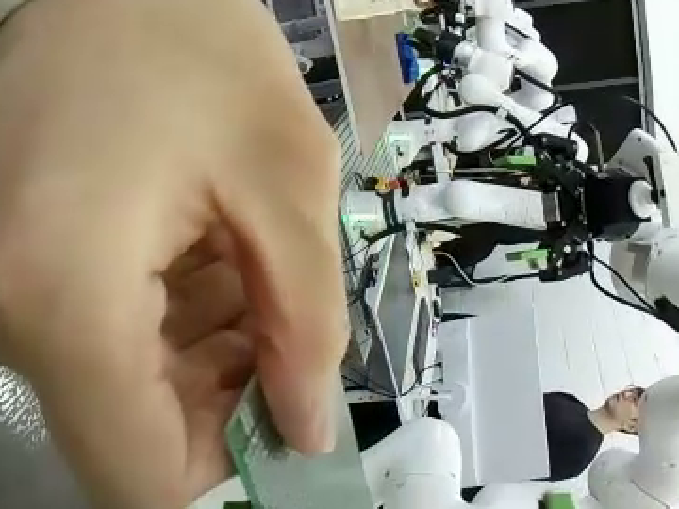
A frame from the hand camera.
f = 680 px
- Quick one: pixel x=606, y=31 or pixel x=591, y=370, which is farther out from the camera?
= pixel x=606, y=31
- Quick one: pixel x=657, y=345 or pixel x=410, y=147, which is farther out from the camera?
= pixel x=657, y=345
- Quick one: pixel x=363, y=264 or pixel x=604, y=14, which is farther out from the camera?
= pixel x=604, y=14
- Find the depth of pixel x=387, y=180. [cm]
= 217
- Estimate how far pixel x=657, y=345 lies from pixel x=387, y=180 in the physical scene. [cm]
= 239
